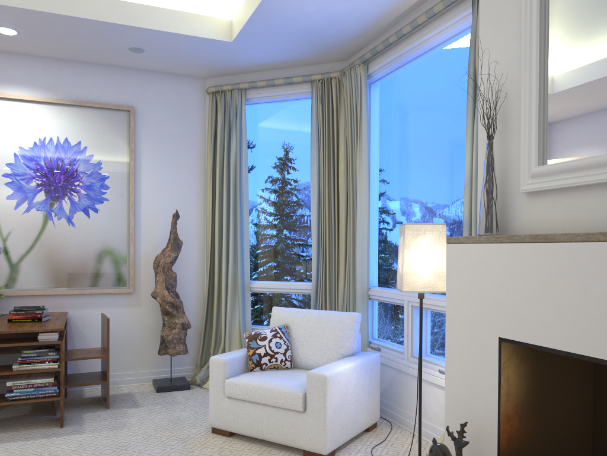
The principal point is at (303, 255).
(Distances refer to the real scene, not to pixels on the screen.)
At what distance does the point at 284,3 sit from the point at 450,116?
116 cm

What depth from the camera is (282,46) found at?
12.1ft

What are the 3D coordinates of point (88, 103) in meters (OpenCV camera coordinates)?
(-1.64, -1.16, 4.00)

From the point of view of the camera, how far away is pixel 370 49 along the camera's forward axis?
3.62 m

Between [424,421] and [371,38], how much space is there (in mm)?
2478

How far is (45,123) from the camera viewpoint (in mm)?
3907

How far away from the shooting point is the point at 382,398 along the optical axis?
3.47 metres

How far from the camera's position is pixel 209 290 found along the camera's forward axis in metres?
4.36

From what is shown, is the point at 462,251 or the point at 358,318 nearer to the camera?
the point at 462,251

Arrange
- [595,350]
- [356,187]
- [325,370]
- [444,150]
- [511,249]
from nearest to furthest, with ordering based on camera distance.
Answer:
[595,350] < [511,249] < [325,370] < [444,150] < [356,187]

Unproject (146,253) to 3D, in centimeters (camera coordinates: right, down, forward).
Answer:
(-126, -2, 421)

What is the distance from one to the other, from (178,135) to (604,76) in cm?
338

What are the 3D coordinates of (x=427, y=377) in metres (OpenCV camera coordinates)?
(0.70, 0.69, 2.99)

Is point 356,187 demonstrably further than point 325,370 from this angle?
Yes

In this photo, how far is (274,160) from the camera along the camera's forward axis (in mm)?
4240

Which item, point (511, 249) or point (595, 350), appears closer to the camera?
point (595, 350)

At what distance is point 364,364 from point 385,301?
1.93 feet

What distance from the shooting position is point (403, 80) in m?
3.38

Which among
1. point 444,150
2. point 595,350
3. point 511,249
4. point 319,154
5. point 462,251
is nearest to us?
point 595,350

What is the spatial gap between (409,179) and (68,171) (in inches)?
99.9

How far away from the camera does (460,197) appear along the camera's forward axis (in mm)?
2868

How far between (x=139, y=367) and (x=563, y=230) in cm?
344

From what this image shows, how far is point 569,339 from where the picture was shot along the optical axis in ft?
5.11
